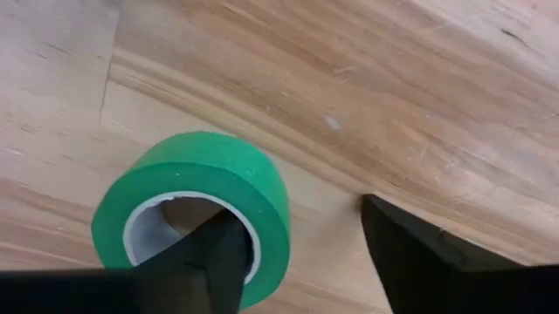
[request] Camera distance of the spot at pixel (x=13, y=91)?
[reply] 3.6 inches
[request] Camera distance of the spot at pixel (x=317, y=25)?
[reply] 3.5 inches
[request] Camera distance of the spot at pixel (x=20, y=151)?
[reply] 4.0 inches
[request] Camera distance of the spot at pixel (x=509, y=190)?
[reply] 4.7 inches
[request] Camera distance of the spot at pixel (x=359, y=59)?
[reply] 3.7 inches
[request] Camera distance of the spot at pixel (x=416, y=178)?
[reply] 4.5 inches
